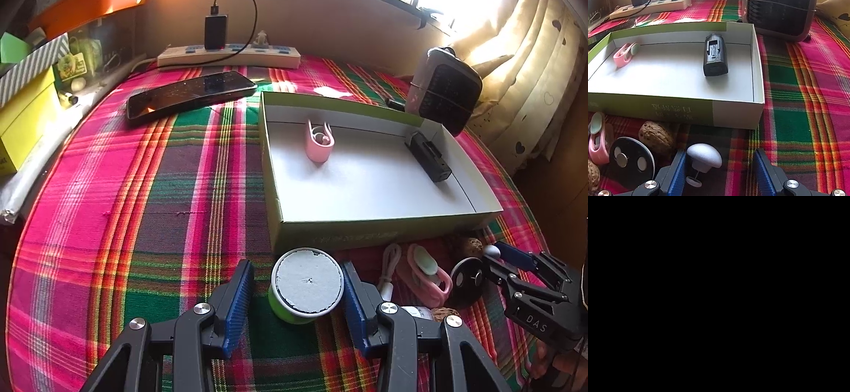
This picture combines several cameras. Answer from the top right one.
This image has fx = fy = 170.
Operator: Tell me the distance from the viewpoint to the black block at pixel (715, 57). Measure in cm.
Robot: Close to 17.4 centimetres.
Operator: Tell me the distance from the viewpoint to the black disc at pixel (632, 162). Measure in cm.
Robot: Close to 10.3 centimetres.
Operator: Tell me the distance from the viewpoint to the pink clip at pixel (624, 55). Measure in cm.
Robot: Close to 19.7 centimetres.
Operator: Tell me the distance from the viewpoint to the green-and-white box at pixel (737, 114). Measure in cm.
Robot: Close to 12.4 centimetres.
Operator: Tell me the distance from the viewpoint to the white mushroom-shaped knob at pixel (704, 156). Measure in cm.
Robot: Close to 10.4 centimetres.
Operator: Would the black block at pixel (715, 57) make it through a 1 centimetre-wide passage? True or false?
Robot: false
